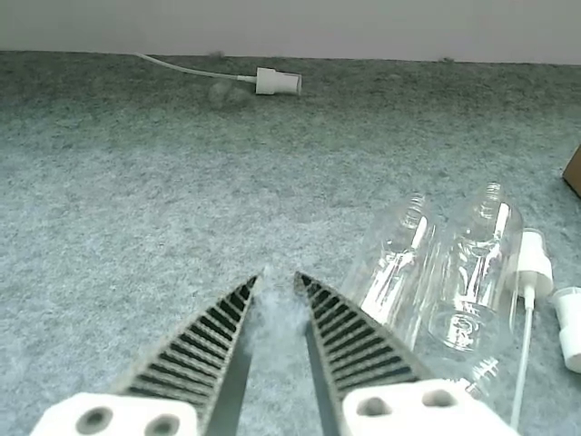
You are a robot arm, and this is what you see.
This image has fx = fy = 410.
1. Which would the camera see as farther away: the point at x=475, y=416 or the point at x=536, y=211?
It would be the point at x=536, y=211.
2. Please tell me the depth of the point at x=487, y=389 as seen from the camera. I need it in centimetres.
I'd say 20 cm.
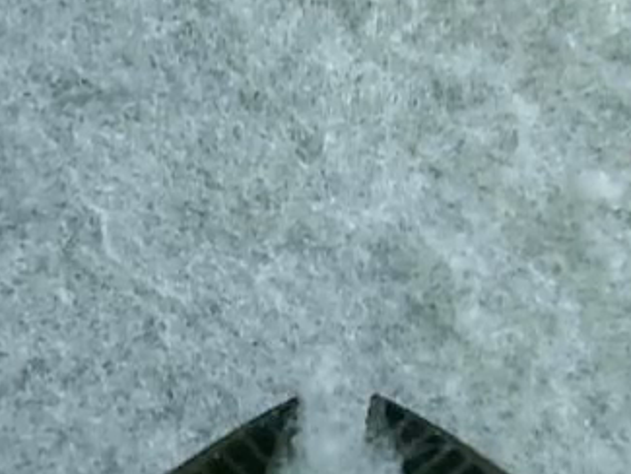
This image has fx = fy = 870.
3. Please tell me the depth of the point at x=379, y=107 as seen from the camera. I need it in centimetres.
I'd say 14 cm.
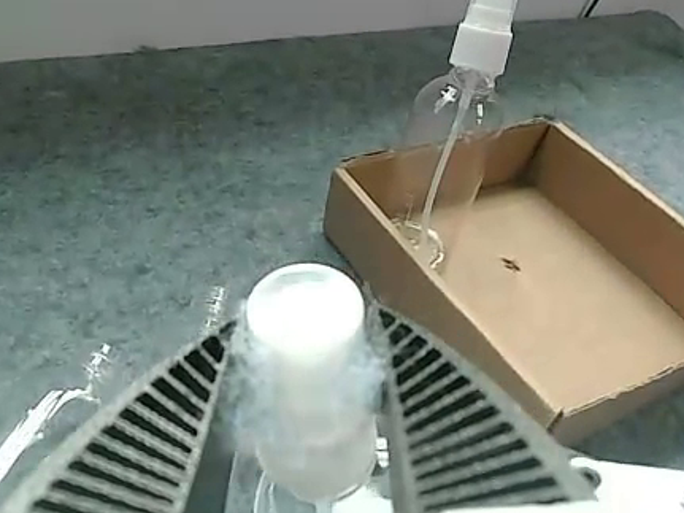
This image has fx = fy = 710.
4. Please tell me the depth of the point at x=497, y=188 as seen from the camera. I need it in centimetres.
I'd say 41 cm.
